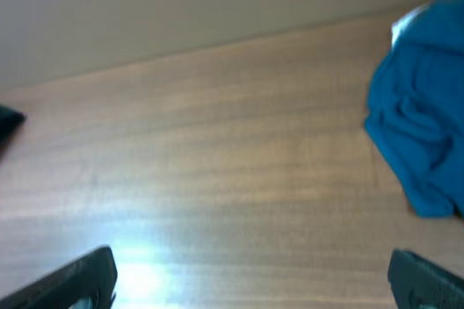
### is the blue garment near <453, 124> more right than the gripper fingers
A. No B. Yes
B

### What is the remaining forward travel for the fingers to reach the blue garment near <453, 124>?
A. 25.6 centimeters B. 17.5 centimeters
A

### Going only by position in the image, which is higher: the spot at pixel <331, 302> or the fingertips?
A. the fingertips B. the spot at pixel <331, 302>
A

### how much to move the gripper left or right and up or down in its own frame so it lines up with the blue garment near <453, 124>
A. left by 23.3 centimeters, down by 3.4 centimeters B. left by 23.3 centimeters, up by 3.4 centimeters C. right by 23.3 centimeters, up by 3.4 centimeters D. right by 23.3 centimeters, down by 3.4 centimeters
D

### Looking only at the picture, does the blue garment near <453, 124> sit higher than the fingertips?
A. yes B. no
A

